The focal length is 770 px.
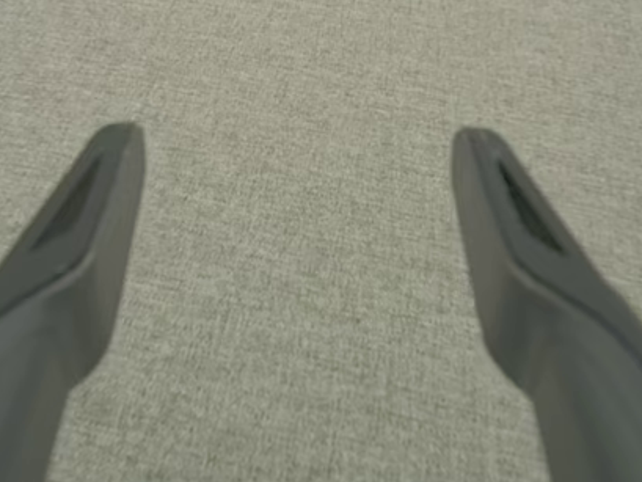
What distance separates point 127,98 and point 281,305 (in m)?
0.09

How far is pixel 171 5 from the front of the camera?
261mm

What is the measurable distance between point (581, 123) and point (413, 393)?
11.3cm

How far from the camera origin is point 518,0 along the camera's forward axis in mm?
289

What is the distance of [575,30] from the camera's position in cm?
28.0

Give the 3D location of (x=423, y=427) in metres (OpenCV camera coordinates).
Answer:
(0.022, 0.040, 0.178)

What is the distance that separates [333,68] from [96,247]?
0.577 feet

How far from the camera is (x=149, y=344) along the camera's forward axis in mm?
181

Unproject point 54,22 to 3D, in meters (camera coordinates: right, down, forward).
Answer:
(-0.092, -0.075, 0.250)

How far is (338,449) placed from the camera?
17.3cm

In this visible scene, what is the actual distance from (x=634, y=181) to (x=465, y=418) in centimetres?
9.7

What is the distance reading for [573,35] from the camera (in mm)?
276

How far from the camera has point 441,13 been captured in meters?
0.28

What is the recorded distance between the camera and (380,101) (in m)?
0.24

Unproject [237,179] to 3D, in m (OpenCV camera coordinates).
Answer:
(-0.023, -0.017, 0.213)

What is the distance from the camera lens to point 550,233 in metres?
0.09

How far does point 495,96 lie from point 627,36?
7.2 centimetres
